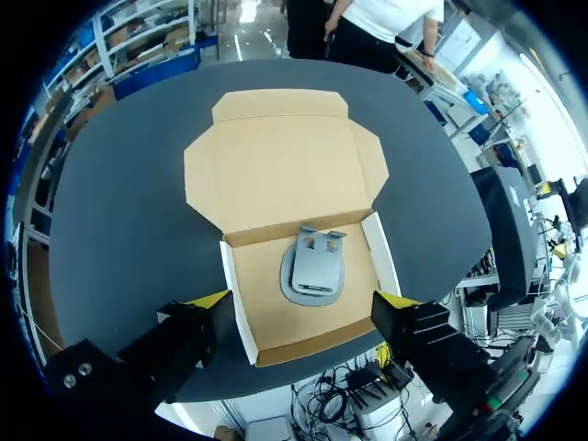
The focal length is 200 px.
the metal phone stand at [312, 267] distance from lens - 237 millimeters
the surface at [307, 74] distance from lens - 388 millimeters
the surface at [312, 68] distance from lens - 406 millimeters
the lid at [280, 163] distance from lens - 225 millimeters
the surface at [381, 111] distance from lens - 397 millimeters
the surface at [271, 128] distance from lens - 222 millimeters
